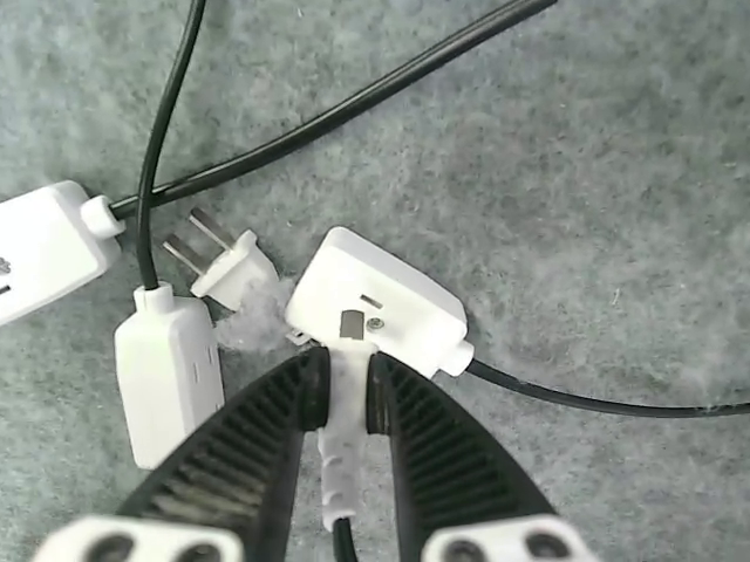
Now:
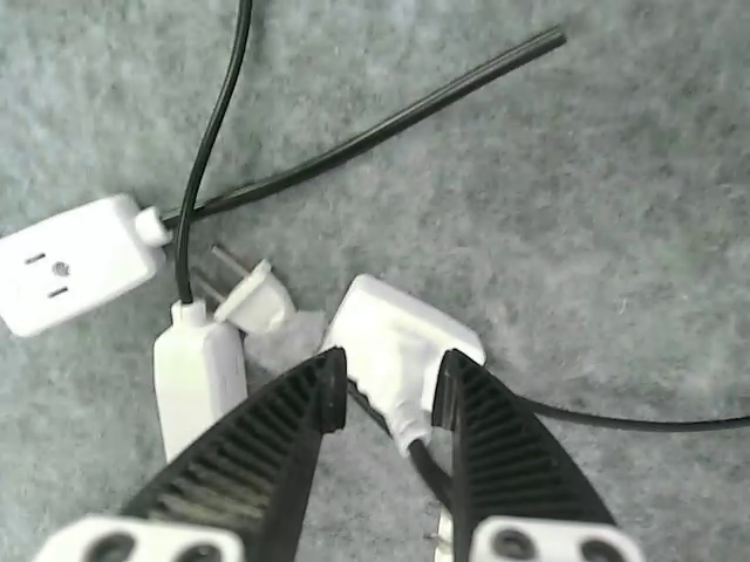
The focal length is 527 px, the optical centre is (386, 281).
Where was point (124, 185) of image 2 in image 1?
[69, 170]
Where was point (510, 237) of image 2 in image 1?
[495, 223]
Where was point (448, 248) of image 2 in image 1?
[425, 236]
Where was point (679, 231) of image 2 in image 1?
[678, 214]
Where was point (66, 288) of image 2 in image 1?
[8, 287]
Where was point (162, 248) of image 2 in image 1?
[115, 239]
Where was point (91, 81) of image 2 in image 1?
[24, 51]
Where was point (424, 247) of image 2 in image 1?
[402, 234]
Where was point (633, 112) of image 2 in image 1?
[631, 83]
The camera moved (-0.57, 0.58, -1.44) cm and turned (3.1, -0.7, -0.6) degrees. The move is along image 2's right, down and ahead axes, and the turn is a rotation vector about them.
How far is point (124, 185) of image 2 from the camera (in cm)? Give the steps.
In image 1: (69, 170)
Lens distortion: small
Corrected for the turn = (69, 170) rotated by (-3.1, 0.7, 0.6) degrees = (82, 197)
Disparity in x = 82 - 124 = -42 px
Pixels from centre = 82 - 386 = -304 px
Depth = (focal length · move right - pixels from centre · move ahead) / disparity = (527 · (-0.57) - (-304) · (-1.44)) / (-42) = (-300.39 - 437.76) / (-42) = -738.15 / (-42) = 17.6 cm
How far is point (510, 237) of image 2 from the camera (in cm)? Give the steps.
In image 1: (495, 223)
Lens distortion: small
Corrected for the turn = (495, 223) rotated by (-3.1, 0.7, 0.6) degrees = (502, 253)
Disparity in y = 253 - 237 = 16 px
Pixels from centre = 253 - 281 = -28 px
Depth = (focal length · move down - pixels from centre · move ahead) / disparity = (527 · 0.58 - (-28) · (-1.44)) / 16 = (305.66 - 40.32) / 16 = 265.34 / 16 = 16.6 cm
